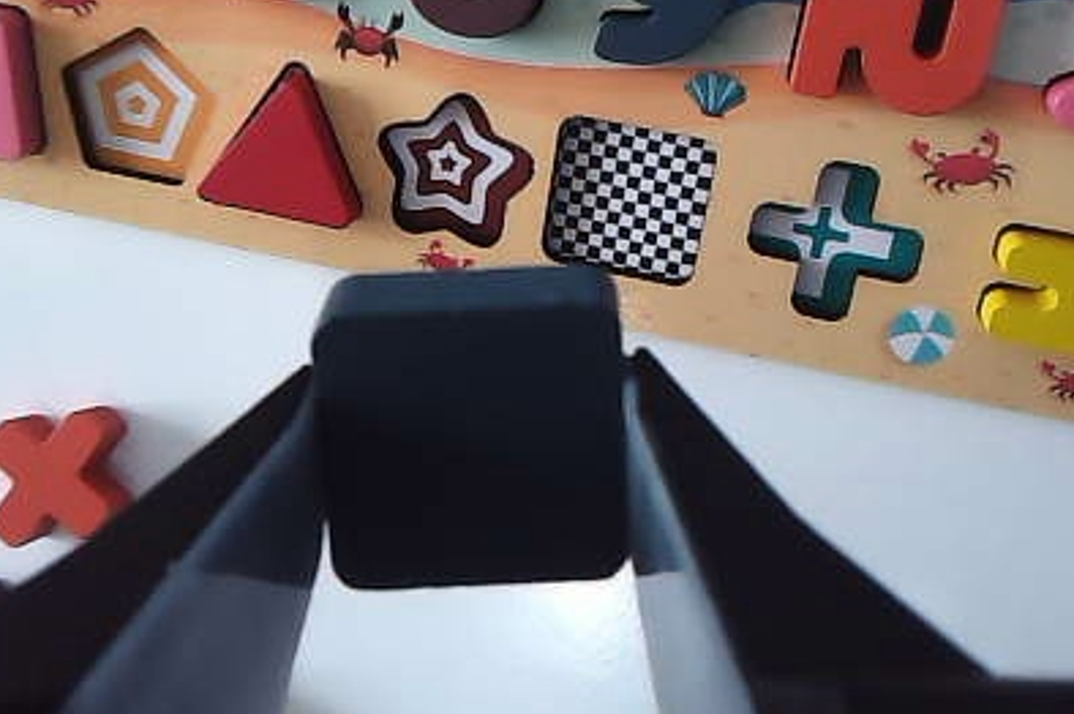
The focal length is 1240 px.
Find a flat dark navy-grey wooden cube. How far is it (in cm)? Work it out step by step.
Position in the image: (472, 426)
Endpoints: (465, 272), (479, 585)
Size in the image = sqrt((479 - 465)**2 + (585 - 272)**2) = 313 px
Real size ~ 2.9 cm
Depth = focal length * real size / size in the image = 1240 * 2.9 / 313 = 11.5 cm
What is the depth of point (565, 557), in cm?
11.6
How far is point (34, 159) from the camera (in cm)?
28.8
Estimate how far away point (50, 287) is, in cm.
29.2
